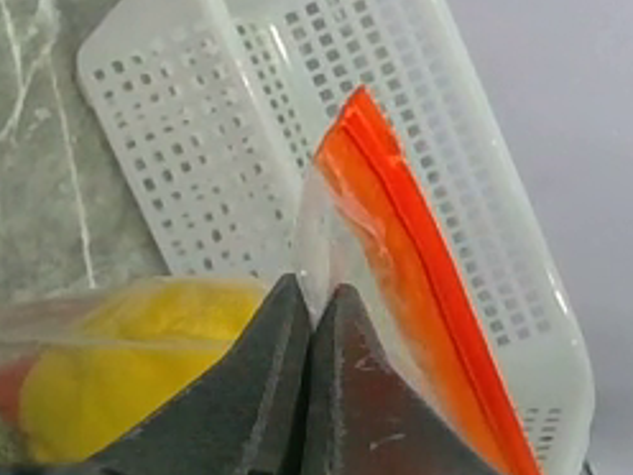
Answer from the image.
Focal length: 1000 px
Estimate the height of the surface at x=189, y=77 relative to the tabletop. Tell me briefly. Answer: Relative to the tabletop, the height of the surface at x=189, y=77 is 7.4 cm.
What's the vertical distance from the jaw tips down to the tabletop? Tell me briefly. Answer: To bring its tips level with the tabletop, the hand must descend 22.2 cm.
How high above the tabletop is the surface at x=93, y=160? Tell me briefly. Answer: Measured up from the tabletop, the surface at x=93, y=160 is at 0.0 cm.
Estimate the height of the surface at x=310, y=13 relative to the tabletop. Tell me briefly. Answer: Relative to the tabletop, the height of the surface at x=310, y=13 is 3.3 cm.
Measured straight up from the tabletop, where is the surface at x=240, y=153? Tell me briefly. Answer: The surface at x=240, y=153 is 8.4 cm above the tabletop.
